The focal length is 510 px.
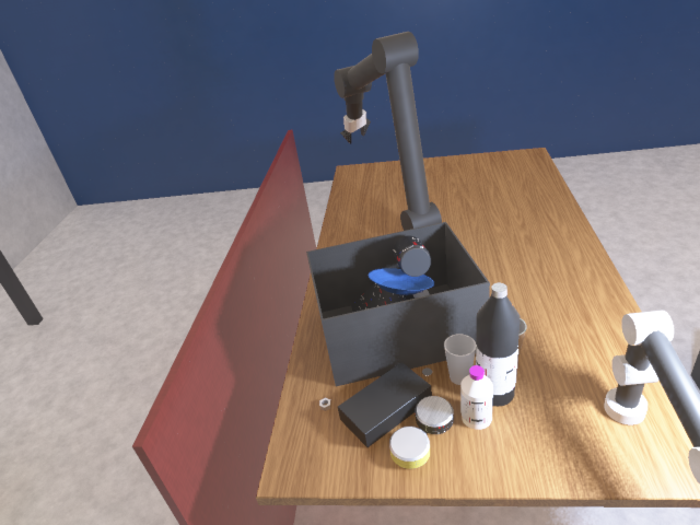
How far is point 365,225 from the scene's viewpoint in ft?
6.240

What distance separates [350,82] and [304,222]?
2.854 ft

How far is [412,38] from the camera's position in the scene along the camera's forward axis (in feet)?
4.664

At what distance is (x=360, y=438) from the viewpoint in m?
1.127

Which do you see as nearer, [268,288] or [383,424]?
[383,424]

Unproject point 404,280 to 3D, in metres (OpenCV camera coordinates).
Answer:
(0.143, 0.048, 1.349)

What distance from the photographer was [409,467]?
1057 mm

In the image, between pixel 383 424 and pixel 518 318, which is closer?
pixel 518 318

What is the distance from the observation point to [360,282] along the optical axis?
1485mm

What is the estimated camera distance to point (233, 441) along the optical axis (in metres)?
1.410

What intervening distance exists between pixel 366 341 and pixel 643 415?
60.7 centimetres

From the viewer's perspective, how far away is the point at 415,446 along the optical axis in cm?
106.6

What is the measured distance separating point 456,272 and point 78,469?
1.960 meters

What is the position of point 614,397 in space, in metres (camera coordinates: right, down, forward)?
(0.571, 0.292, 1.100)

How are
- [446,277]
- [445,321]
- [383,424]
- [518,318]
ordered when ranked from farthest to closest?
[446,277], [445,321], [383,424], [518,318]

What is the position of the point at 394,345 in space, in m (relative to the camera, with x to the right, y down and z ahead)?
(0.107, 0.200, 1.235)

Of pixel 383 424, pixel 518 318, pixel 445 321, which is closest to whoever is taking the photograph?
pixel 518 318

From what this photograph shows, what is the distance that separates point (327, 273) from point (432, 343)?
0.368 metres

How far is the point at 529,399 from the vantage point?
1.167 meters

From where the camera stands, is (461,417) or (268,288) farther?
(268,288)

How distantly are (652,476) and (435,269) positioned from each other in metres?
0.734

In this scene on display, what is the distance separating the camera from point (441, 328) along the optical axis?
1235mm

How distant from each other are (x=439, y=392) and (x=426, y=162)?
1.318 meters
